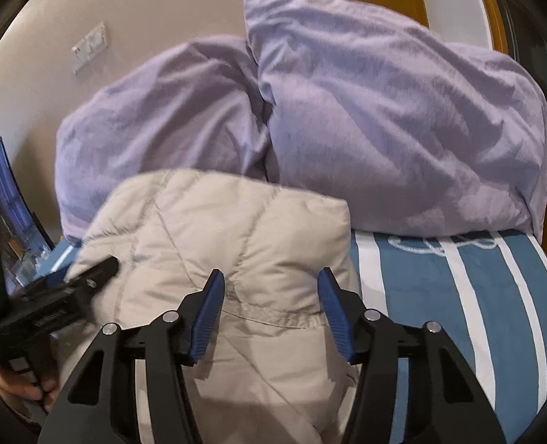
Let me check the distance from the spot at pixel [359, 277] to the blue-and-white striped bed at [431, 290]. Use centimeters. Tell me briefly.
Around 9.6 centimetres, point to point.
From where this photo was taken, how far away is the spot at pixel [324, 151], in centimeters? Tell me briefly.
24.1 centimetres, roughly.
The blue-and-white striped bed at [431, 290] — depth, in centimeters? Tell me briefly.
The depth is 20.2 centimetres.
Quick one: depth of the spot at pixel [180, 266], in centimeters? Tell me briefly.
Somewhere near 12.6 centimetres.
Work out how far the spot at pixel [359, 277] is from the camera's viewpoint. Use centimeters. Tell me briefly.
24.3 centimetres from the camera.
